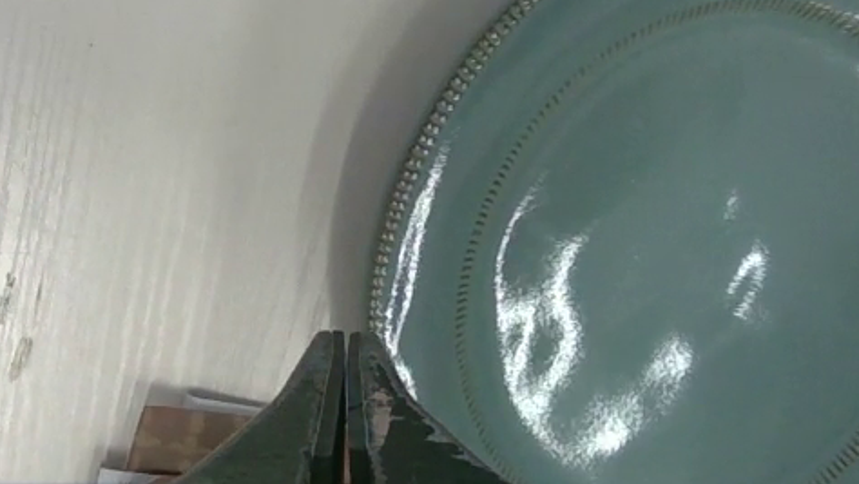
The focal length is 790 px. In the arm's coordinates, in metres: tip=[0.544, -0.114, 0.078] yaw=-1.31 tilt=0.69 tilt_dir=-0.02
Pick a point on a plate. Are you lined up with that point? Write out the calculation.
Plate: pixel (714, 227)
Spot straight below the gripper: (295, 265)
Gap right in the image ≈ 0.124 m
Gap up in the image ≈ 0.005 m
Image right, in the arm's axes = (cos(yaw), sin(yaw)) = (cos(-1.31), sin(-1.31)) = (0.258, -0.966)
Image up, in the arm's axes = (-sin(yaw), cos(yaw)) = (0.966, 0.258)
Move = gap right × image right + gap up × image up = 0.124 × (0.258, -0.966) + 0.005 × (0.966, 0.258) = (0.037, -0.118) m
New position = tip + move = (0.544, -0.114) + (0.037, -0.118) = (0.581, -0.232) m
Length of the move = √(0.037² + (-0.118)²) = 0.124 m
Lined up (within 0.02 m)? 0.124 ≥ 0.02, so no
